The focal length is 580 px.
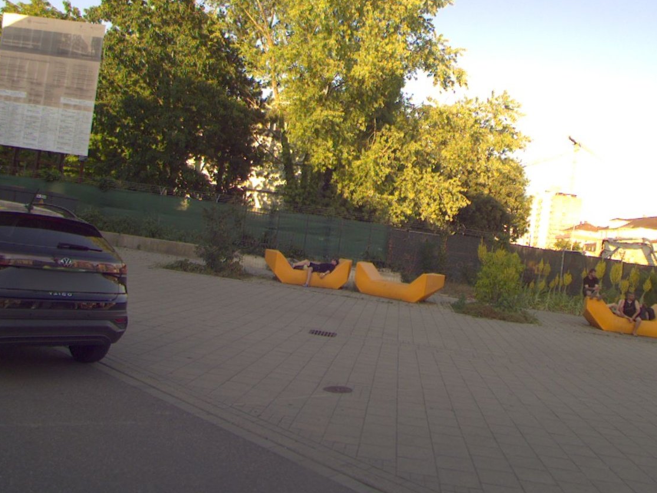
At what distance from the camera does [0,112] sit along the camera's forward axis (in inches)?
1103

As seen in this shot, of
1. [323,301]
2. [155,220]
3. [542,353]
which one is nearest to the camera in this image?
[542,353]

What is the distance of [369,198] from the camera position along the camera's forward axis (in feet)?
120

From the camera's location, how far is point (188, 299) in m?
11.9

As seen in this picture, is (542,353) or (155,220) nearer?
(542,353)

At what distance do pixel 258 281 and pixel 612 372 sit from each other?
10319 millimetres

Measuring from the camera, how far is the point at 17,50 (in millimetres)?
27943

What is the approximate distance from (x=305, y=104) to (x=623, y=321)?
72.1ft

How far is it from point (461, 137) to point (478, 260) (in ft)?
44.9

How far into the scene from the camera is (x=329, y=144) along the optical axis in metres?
33.2

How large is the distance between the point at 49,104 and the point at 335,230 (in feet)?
48.5

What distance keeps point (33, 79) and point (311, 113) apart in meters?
14.2

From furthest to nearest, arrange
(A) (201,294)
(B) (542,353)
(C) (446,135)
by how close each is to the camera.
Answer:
(C) (446,135) > (A) (201,294) > (B) (542,353)

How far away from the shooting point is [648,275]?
22245mm

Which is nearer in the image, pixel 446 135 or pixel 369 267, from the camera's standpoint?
pixel 369 267

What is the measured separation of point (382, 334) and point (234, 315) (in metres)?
2.80

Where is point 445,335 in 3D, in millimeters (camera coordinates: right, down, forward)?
(2420, 1774, 11949)

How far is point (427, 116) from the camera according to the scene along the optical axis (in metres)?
35.8

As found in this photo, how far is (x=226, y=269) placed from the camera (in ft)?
61.0

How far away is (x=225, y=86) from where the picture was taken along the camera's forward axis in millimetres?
40452

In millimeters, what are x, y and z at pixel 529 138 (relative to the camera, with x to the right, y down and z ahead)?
(12030, -6214, 33987)

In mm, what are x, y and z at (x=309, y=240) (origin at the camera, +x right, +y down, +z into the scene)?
(-806, -259, 24913)

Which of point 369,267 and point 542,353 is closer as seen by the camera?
point 542,353
